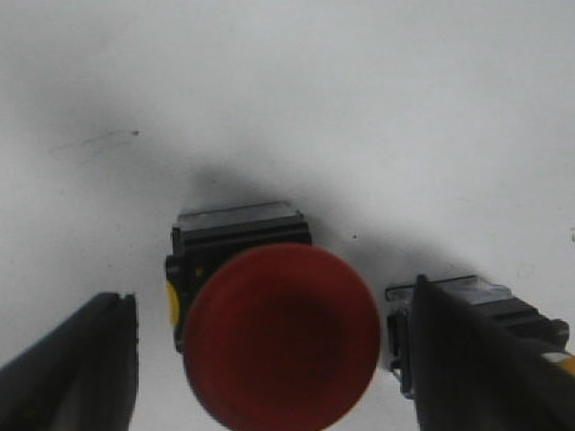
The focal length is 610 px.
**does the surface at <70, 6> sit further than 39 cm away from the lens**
Nope

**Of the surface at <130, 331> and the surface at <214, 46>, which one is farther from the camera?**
The surface at <214, 46>

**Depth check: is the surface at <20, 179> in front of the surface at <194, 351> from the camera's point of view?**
Nope

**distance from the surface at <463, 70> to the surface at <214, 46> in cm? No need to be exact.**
8 cm

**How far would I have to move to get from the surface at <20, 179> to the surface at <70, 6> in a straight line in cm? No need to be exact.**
5 cm

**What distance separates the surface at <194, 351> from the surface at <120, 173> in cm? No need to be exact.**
8 cm

